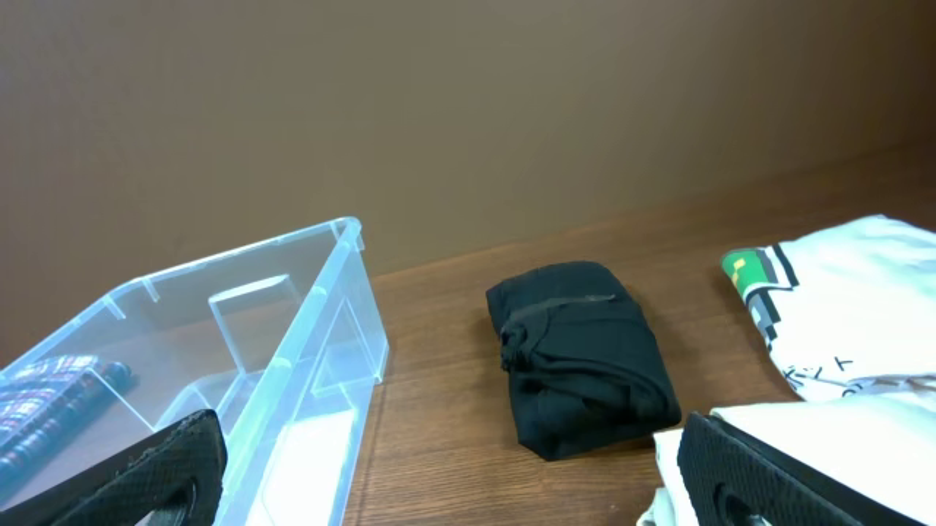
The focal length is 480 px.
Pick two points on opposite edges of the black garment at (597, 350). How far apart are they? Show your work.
Real size ≈ 10.2 cm
Endpoints: (509, 374), (653, 335)
Size in pixels = sqrt((653 - 509)^2 + (374 - 335)^2) = 149 px
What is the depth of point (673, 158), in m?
0.566
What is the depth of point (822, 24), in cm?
48.8
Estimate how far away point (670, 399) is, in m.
0.275
